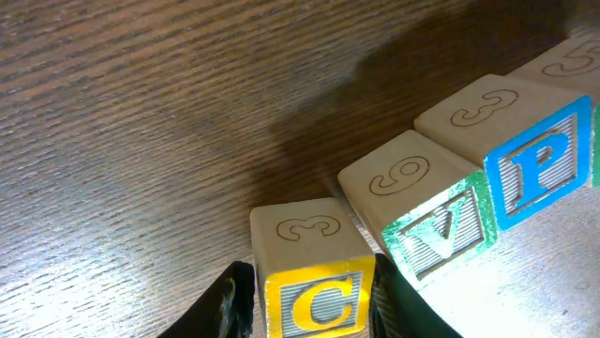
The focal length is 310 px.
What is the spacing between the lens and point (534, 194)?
82mm

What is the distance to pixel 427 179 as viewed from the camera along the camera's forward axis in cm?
7.9

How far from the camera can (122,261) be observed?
0.312ft

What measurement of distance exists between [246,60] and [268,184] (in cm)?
3.7

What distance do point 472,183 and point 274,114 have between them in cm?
5.5

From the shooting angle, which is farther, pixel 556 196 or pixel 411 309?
pixel 556 196

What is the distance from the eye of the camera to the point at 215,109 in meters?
0.082

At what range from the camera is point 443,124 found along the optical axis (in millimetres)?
89

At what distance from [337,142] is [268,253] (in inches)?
1.56

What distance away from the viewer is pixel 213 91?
80mm

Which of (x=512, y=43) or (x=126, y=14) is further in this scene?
(x=512, y=43)

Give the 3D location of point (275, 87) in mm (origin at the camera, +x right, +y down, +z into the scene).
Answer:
(-7, -23, 84)

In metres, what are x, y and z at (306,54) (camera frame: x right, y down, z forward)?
(0.002, -0.031, 0.082)

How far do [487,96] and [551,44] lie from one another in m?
0.037

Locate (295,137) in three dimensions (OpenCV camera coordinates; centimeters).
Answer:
(-0.1, -1.0, 9.2)

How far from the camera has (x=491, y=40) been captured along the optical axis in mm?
94

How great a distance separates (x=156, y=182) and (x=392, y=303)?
0.070 metres

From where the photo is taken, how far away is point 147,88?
76mm

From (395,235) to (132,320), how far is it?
0.095m

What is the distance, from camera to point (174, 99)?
0.259 feet

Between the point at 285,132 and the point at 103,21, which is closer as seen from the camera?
the point at 103,21
